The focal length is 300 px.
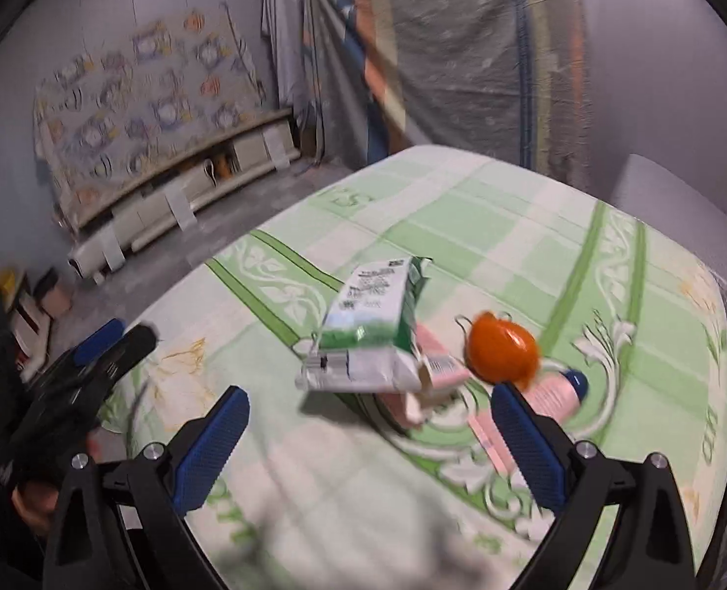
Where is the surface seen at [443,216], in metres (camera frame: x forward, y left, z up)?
(0.397, -0.110, 0.109)

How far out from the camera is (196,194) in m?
1.79

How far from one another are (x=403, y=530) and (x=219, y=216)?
6.548 ft

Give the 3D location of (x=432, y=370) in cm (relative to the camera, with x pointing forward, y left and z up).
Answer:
(19.9, -4.7, -5.2)

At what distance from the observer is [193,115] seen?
158.6cm

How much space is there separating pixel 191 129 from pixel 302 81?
2.777ft

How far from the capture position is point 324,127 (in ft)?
6.05

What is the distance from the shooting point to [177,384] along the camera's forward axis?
0.25 meters

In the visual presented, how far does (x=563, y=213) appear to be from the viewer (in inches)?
14.89

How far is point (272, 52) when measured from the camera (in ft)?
5.58

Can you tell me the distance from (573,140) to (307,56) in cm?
166.5

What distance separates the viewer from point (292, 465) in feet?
0.64

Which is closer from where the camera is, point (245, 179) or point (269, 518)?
point (269, 518)

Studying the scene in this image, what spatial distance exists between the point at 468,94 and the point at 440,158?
0.87 metres

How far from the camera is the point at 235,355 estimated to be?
273 mm

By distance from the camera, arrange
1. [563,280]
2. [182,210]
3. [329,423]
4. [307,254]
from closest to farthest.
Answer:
[329,423]
[563,280]
[307,254]
[182,210]

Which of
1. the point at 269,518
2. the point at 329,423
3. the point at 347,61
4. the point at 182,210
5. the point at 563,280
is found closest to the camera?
the point at 269,518

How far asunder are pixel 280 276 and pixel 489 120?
123.6cm

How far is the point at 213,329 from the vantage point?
11.83 inches

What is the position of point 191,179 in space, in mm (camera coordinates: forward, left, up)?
(1713, 1172, 793)

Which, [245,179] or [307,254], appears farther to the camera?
[245,179]

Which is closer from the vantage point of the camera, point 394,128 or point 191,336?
point 191,336

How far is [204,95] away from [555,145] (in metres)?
2.15
